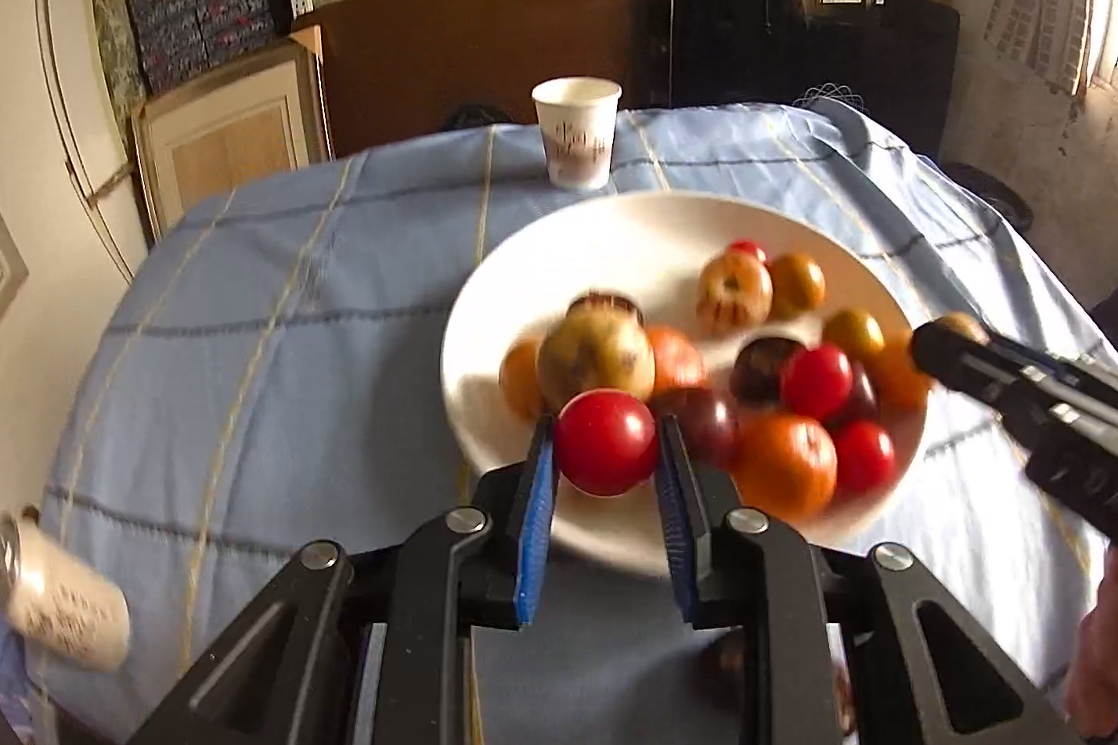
The paper cup stays put; to reach it, must the blue checked cloth at (257,409) move farther from the camera or closer to it?
1. farther
2. closer
1
Which side of the paper cup is the blue checked cloth at (257,409) on in the image, left or right?
1. left
2. right
1
Does the paper cup measure less than 3 centimetres in width?
1. Yes
2. No
2
Toward the paper cup, does the blue checked cloth at (257,409) need to move up or down in the image?
1. up
2. down
1
